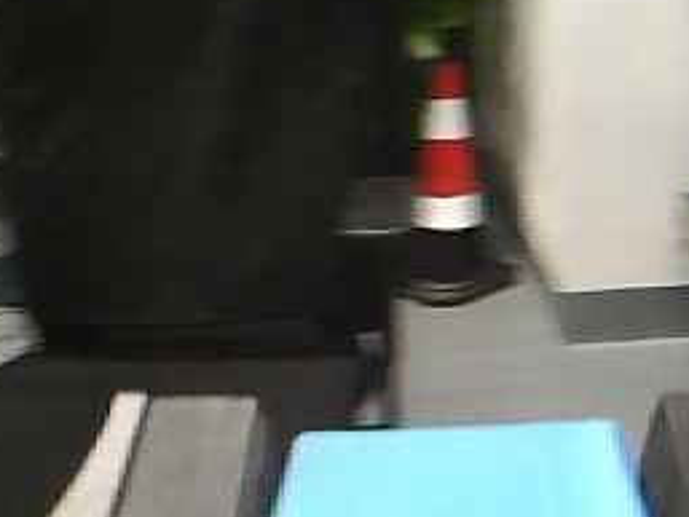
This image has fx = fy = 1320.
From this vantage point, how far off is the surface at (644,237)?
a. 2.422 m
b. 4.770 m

a

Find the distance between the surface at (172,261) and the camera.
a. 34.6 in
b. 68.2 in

b

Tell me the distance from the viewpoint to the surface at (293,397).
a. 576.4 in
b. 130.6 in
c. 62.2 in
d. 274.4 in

c

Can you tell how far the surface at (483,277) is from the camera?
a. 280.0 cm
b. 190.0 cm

a

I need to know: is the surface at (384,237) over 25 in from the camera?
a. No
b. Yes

b

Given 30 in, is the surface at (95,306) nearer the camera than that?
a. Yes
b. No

b

